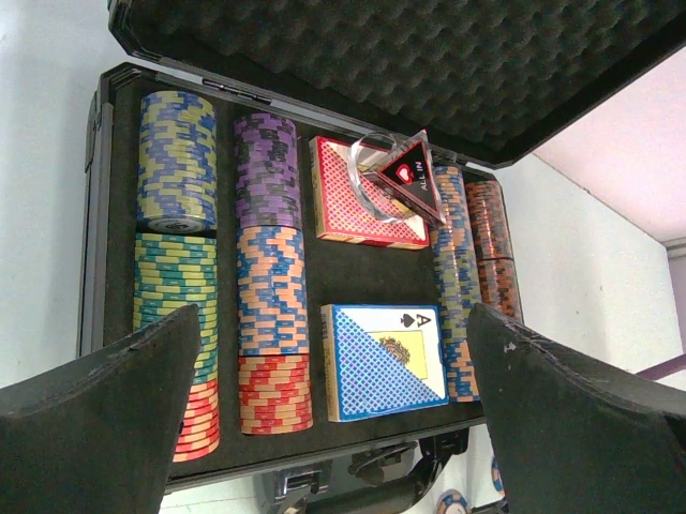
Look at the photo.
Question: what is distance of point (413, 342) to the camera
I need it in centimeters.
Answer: 29.7 cm.

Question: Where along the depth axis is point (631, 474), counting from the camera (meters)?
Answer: 0.067 m.

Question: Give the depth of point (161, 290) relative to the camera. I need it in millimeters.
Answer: 205 mm.

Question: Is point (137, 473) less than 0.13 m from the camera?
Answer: Yes.

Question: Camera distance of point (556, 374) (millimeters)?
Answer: 89 mm.

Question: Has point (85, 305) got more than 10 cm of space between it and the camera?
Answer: Yes.

